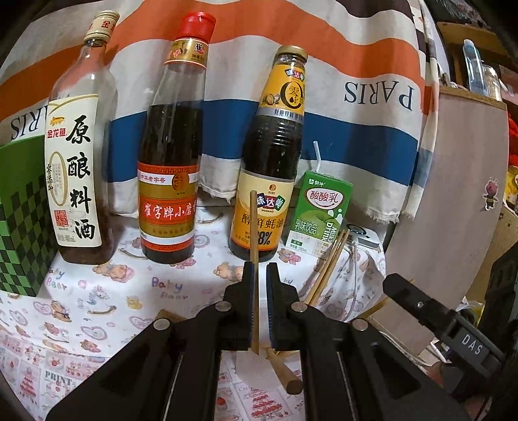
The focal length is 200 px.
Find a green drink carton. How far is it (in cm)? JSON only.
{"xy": [324, 196], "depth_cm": 23.9}
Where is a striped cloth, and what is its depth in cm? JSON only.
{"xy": [373, 84], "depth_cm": 19.9}
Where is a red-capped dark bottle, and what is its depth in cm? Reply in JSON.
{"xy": [170, 155], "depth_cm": 15.3}
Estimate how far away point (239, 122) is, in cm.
18.8
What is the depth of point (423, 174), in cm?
24.6
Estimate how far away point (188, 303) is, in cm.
18.5
